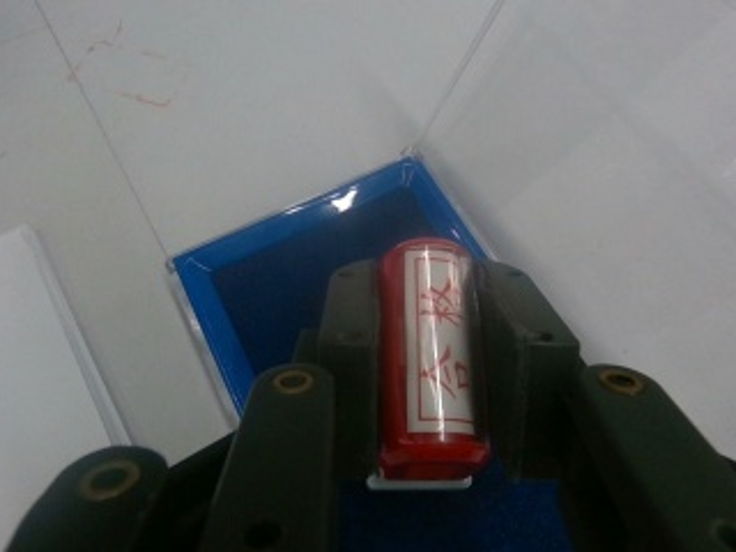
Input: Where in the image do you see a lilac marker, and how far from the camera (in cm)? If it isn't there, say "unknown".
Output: unknown
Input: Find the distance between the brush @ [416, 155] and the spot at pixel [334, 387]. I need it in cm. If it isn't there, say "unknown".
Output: unknown
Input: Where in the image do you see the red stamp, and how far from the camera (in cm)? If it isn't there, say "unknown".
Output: [428, 355], 8.4 centimetres
